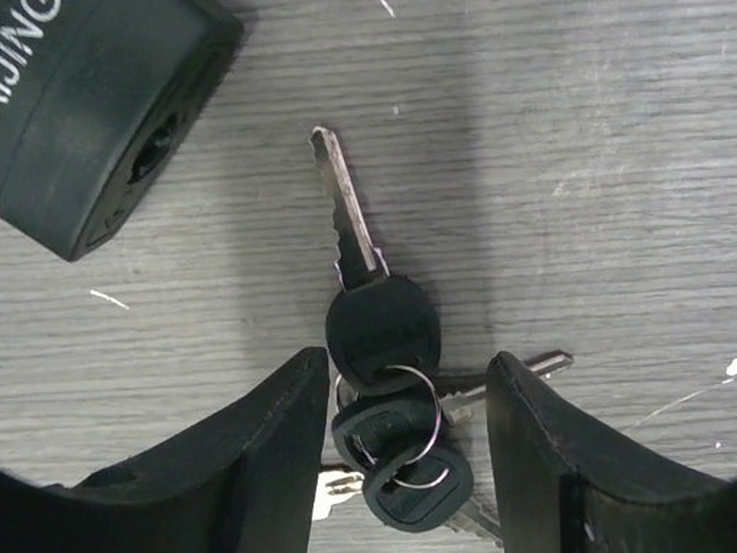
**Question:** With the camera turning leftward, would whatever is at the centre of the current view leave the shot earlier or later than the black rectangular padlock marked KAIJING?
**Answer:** Earlier.

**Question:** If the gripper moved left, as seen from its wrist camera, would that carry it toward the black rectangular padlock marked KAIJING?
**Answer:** Yes.

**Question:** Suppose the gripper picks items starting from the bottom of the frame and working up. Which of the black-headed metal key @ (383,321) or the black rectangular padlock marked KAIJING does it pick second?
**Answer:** The black rectangular padlock marked KAIJING.

